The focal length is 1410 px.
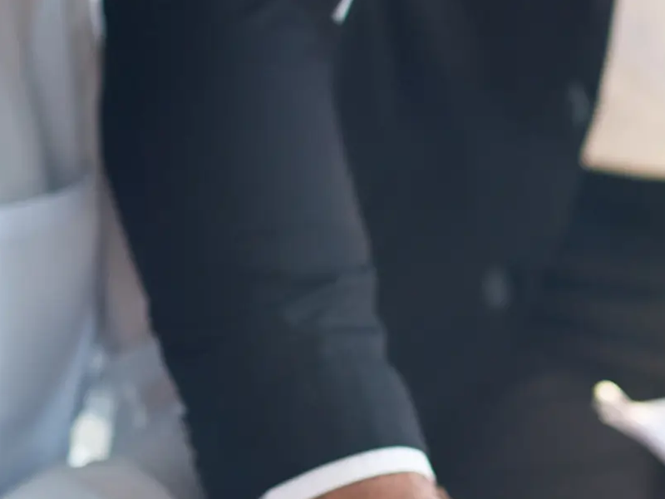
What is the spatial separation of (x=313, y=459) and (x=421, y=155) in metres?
0.39

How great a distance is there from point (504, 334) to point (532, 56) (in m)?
0.22

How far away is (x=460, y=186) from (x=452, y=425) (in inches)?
7.5

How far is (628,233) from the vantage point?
1.10 m

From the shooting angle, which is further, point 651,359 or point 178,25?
point 651,359

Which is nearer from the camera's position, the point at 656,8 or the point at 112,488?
the point at 112,488

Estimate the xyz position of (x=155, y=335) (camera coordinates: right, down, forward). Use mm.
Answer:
(-106, 53, 896)

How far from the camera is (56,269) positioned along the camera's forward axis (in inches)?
39.8

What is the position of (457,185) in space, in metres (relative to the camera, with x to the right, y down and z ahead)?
(0.10, -0.05, 1.09)

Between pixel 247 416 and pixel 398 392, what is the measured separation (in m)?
0.08

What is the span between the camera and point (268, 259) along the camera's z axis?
826 millimetres

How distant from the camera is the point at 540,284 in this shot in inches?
43.0

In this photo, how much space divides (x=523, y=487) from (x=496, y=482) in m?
0.02

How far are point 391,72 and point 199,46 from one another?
26 centimetres

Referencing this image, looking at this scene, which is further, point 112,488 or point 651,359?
point 651,359

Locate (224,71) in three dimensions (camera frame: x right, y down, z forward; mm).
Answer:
(-62, -107, 869)

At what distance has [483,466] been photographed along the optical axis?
1.11m

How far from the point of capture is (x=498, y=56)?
1063 mm

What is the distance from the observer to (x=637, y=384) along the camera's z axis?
111 cm

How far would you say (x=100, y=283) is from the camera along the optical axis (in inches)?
41.3

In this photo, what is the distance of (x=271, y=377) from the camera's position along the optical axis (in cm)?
80
